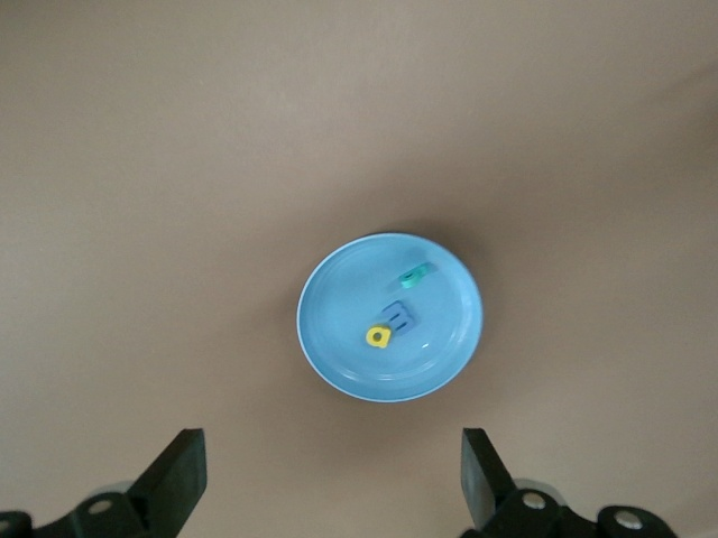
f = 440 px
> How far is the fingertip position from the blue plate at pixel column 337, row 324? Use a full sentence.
The straight-line distance between the gripper tips and the blue plate at pixel column 337, row 324 is 12.6 in.
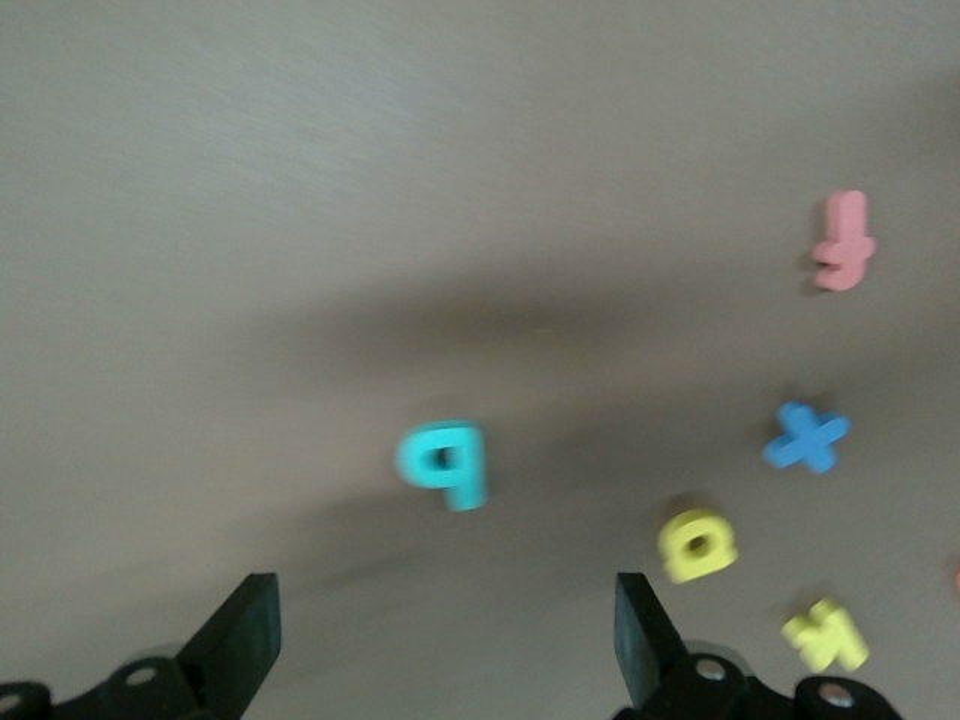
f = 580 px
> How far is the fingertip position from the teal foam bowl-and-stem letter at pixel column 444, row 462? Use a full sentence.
The straight-line distance between the gripper tips and the teal foam bowl-and-stem letter at pixel column 444, row 462 is 2.0 in.
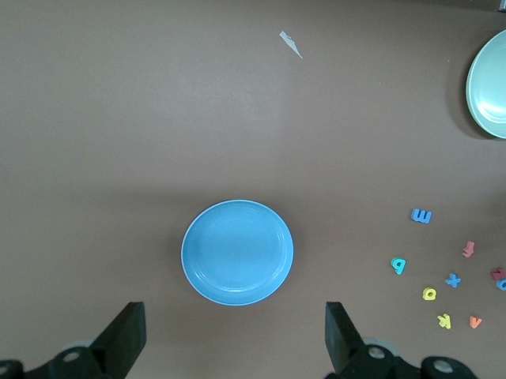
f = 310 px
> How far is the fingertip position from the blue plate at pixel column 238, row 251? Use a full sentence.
The straight-line distance between the gripper tips and the blue plate at pixel column 238, row 251 is 15.6 in.
